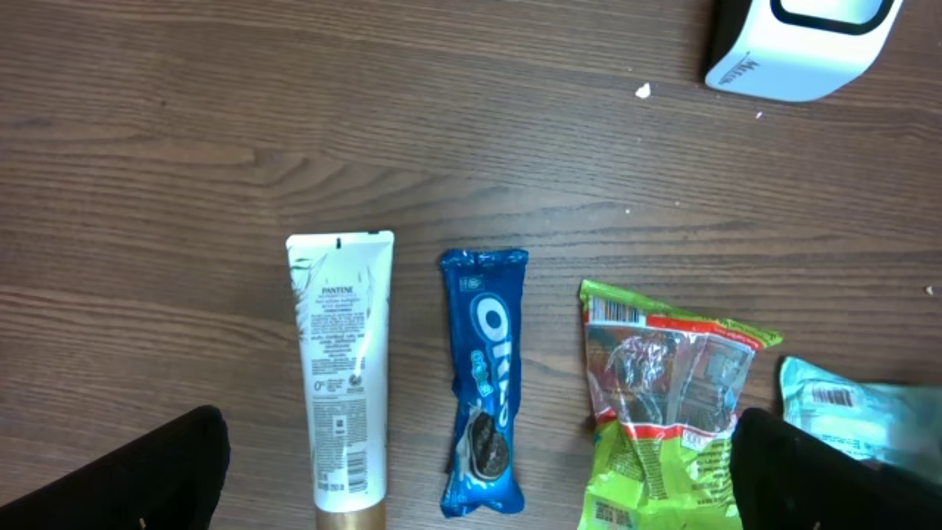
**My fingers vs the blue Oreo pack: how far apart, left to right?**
Right: 0.007 m

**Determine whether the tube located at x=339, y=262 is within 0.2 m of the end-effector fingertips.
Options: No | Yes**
No

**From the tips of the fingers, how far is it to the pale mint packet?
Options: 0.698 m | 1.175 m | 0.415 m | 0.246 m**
0.415 m

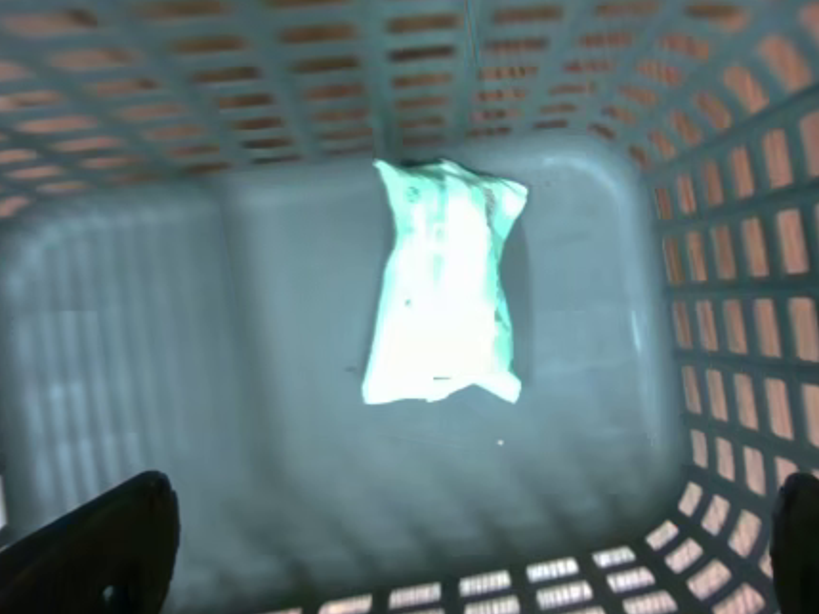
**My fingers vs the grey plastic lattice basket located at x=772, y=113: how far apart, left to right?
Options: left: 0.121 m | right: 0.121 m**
right: 0.121 m

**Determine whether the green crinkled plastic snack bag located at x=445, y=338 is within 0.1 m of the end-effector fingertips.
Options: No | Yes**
No

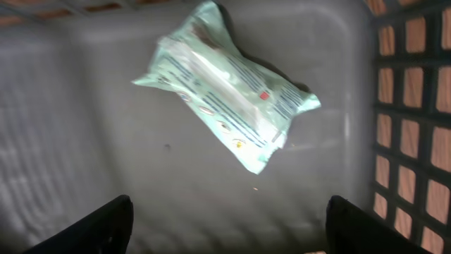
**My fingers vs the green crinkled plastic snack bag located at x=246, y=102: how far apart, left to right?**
Right: 0.016 m

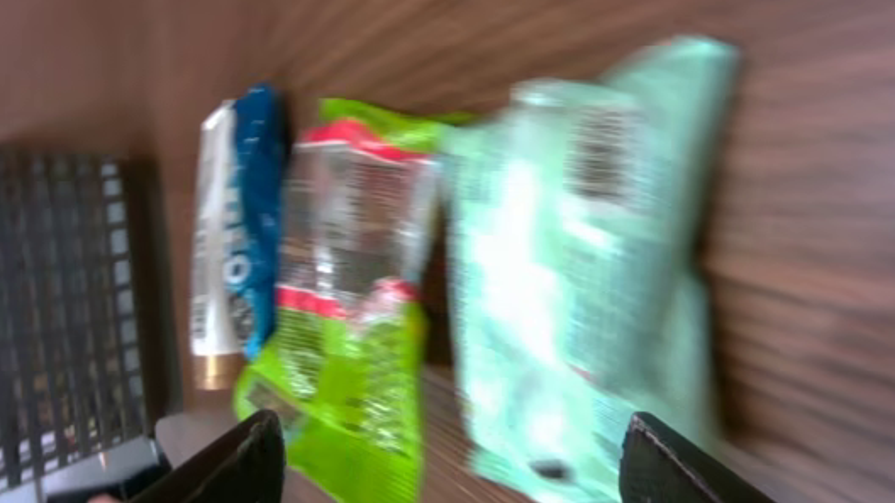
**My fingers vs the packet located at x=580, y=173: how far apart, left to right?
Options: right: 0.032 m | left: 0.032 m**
right: 0.032 m

